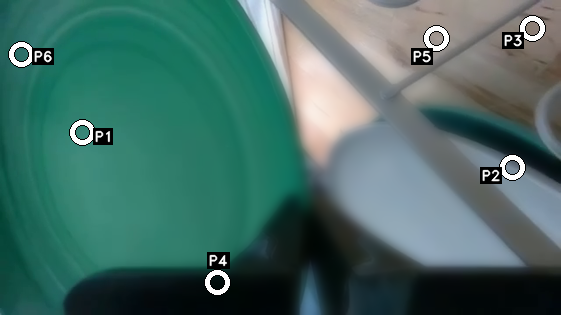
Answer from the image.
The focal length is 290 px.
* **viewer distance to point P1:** 5.8 in
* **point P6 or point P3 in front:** point P6
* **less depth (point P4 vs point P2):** point P4
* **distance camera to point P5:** 8.6 in
